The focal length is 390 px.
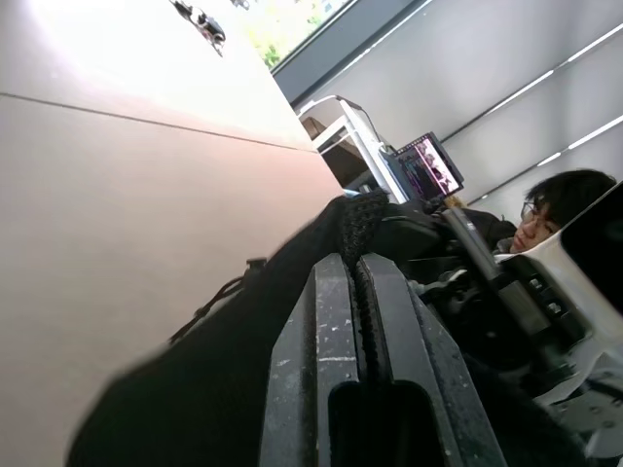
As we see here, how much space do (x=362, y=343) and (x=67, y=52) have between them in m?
0.32

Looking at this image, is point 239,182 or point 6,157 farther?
point 239,182

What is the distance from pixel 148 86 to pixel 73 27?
0.217 feet

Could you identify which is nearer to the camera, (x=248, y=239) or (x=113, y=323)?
(x=113, y=323)

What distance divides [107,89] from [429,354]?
31.4cm

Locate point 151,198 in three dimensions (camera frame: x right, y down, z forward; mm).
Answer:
(-111, -26, 265)

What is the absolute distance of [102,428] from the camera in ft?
0.39

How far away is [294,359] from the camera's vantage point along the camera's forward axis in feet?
0.21

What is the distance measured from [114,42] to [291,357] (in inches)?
14.53

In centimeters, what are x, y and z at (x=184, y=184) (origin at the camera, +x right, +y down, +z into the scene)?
(-10.1, -4.1, 30.5)

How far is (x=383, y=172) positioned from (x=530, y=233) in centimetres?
57.2

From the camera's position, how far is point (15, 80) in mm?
224

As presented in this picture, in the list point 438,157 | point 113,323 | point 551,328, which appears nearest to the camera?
point 551,328

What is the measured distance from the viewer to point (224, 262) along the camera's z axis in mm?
291

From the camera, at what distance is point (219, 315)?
120mm

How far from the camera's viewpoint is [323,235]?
113 millimetres

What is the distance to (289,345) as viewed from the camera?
67mm

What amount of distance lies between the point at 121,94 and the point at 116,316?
0.634 feet

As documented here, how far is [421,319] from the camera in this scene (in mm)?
72

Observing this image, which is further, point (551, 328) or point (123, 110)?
point (123, 110)

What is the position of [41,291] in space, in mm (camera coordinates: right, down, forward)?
(-123, 25, 172)

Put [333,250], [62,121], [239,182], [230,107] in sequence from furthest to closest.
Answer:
[230,107] → [239,182] → [62,121] → [333,250]

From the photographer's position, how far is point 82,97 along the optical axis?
26.2cm
